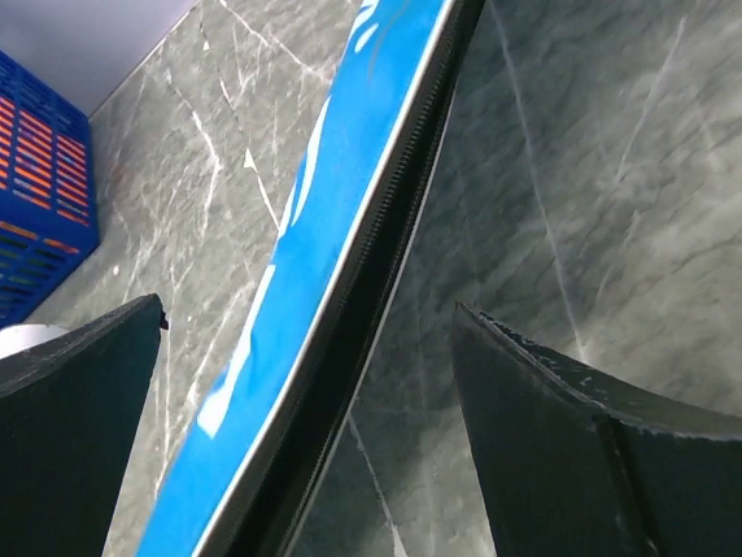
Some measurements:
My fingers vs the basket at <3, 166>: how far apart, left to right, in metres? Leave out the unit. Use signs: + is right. -0.289
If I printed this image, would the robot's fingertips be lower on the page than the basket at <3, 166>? yes
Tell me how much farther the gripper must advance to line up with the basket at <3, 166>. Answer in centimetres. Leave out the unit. 26.1
